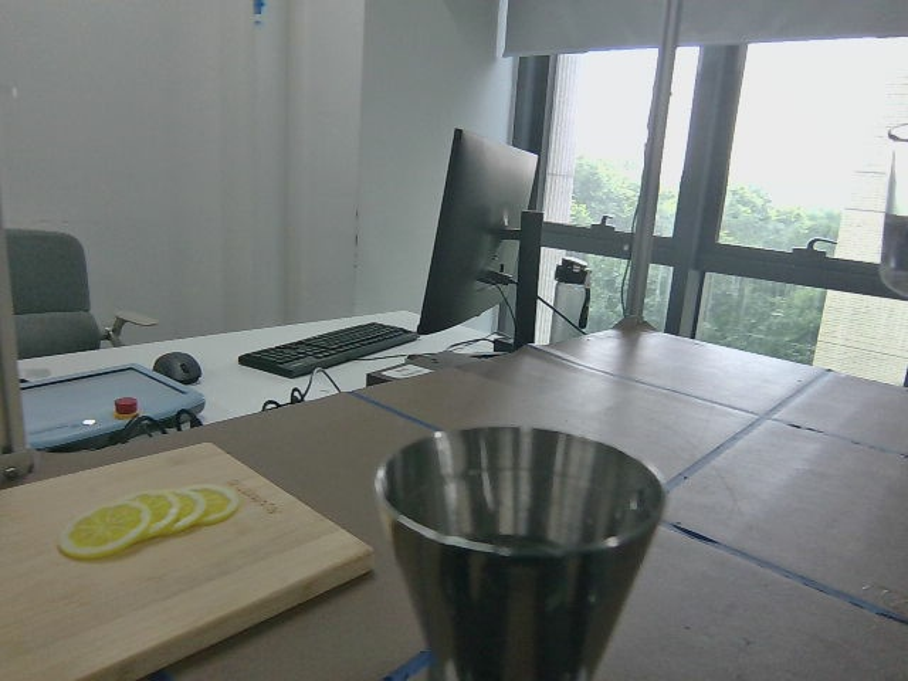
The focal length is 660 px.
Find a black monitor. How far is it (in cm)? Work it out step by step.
Pixel: (490, 173)
Edge pixels: (463, 321), (496, 143)
Span in the image = √((496 − 463)² + (321 − 143)²) = 181 px
Physical span ≈ 31.0 cm
Depth = focal length × physical span ÷ span in the image = 660 × 31.0 ÷ 181 = 113.0 cm
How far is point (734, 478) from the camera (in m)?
0.693
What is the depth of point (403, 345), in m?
1.513
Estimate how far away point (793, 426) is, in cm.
87.6
